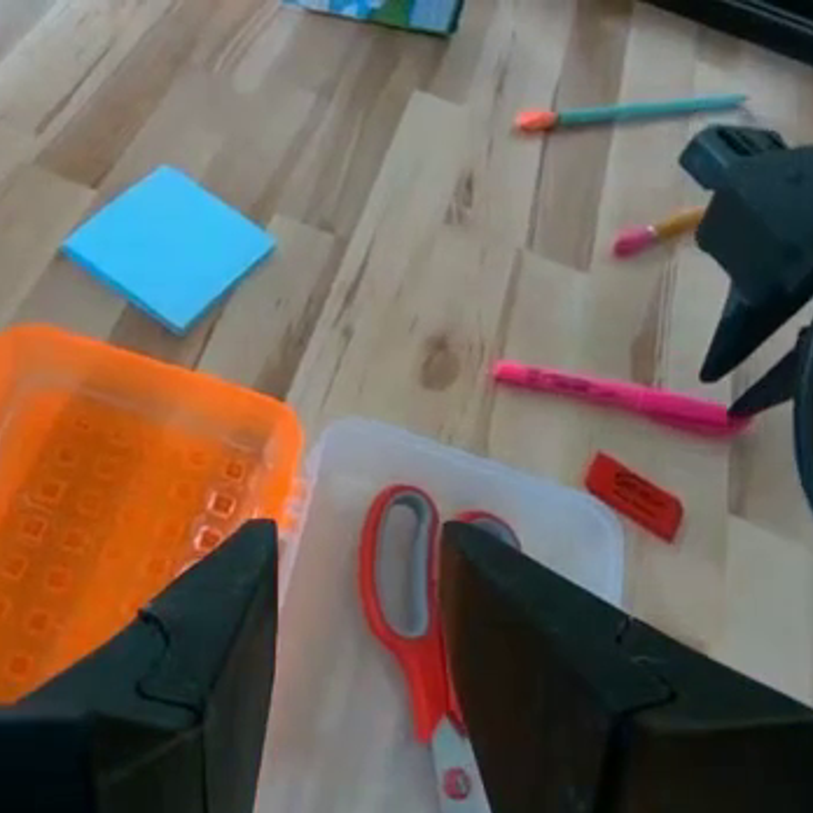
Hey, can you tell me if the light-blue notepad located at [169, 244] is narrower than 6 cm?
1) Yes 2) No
2
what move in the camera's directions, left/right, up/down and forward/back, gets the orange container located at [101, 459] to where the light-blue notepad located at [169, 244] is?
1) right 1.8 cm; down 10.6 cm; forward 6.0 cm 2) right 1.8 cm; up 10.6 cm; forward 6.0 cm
2
